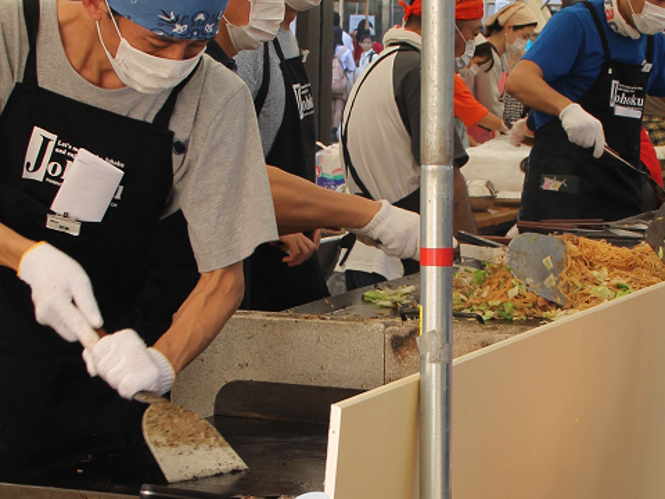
The surface at (532,427) and the surface at (133,74): distance? Report lengths in metres.

0.81

What's the camera depth reading for the surface at (178,56)? Report lengths in metres.

1.78

How far into the scene is the concrete block located at (286,355), counting from the camera? Report lengths in metres.

2.08

I'd like the distance from the camera to the white glove located at (60,291). Report lengths in metres.

1.71

Find the distance between the metal scraper located at (180,437) and the camera. Report lengths in metres.

1.65

